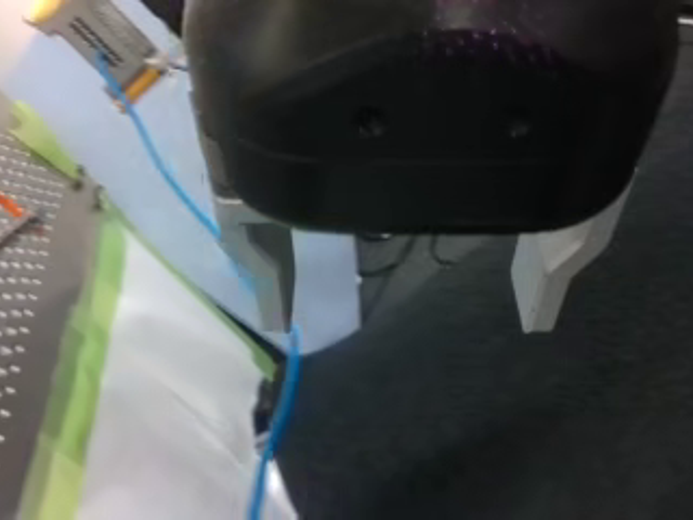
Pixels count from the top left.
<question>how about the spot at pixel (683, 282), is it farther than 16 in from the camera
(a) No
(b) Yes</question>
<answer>(b)</answer>
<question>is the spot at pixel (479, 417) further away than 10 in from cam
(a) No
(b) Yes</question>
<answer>(b)</answer>
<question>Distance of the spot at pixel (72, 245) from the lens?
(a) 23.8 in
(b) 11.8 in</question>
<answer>(a)</answer>
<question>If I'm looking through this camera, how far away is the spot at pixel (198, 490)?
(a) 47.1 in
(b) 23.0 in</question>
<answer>(b)</answer>
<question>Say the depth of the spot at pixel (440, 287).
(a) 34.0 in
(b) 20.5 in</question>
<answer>(a)</answer>
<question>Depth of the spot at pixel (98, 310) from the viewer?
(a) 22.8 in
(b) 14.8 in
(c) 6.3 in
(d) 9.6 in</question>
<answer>(a)</answer>
